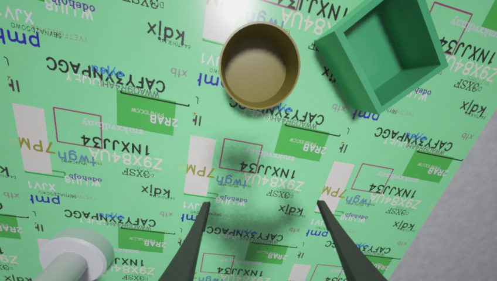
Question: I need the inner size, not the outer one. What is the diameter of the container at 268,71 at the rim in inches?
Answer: Around 3in.

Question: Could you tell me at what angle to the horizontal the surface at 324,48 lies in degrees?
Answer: Around 90°.

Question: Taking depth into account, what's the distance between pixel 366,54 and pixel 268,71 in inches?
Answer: Around 5in.

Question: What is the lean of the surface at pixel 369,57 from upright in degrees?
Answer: Around 90°.

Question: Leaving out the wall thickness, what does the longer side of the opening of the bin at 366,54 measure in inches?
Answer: Around 3in.

